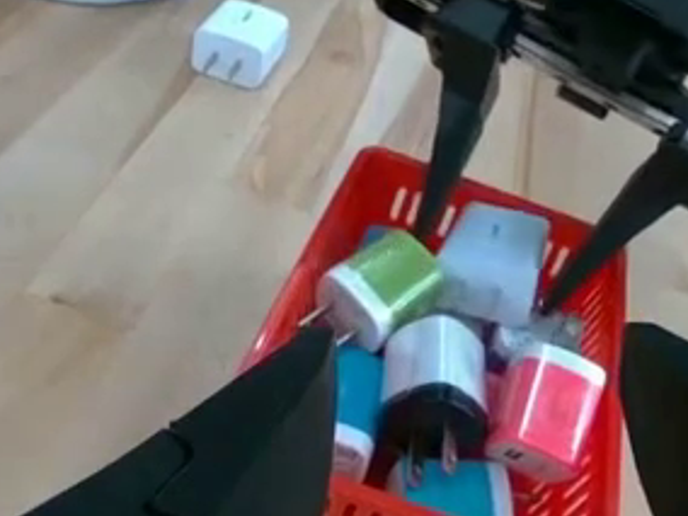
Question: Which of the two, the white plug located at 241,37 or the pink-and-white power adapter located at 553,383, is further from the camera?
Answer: the white plug

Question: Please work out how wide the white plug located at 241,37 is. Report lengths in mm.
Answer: 44 mm

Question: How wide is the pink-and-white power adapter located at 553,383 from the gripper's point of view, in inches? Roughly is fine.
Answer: 1 in

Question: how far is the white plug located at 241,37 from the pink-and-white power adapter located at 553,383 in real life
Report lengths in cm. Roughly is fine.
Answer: 27 cm

